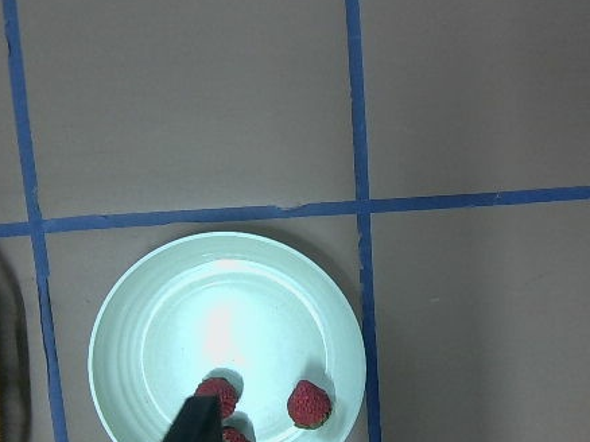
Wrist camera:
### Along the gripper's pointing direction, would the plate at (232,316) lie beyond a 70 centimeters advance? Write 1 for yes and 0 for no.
0

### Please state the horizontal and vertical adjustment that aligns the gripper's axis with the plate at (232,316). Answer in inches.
4.5 left, then 2.6 down

